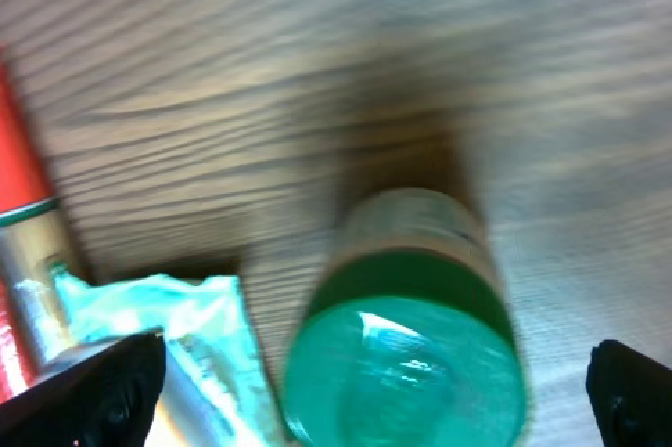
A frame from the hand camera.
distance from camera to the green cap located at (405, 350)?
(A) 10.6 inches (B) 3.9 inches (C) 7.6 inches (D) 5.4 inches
B
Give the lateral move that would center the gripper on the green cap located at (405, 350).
0.3 inches to the right.
